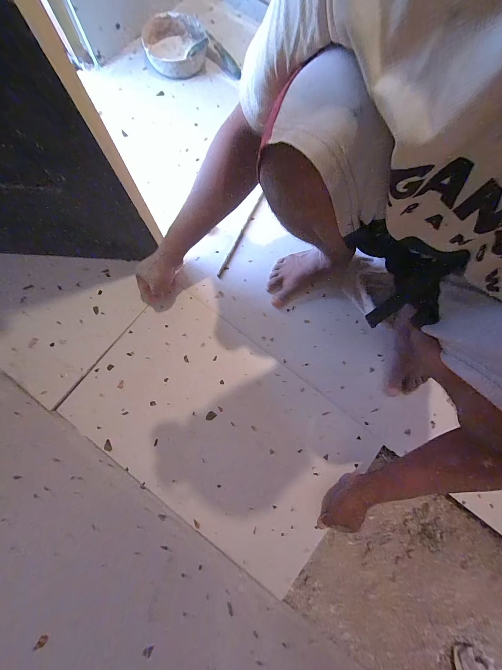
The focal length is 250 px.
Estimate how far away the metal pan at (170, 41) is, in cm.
72.6
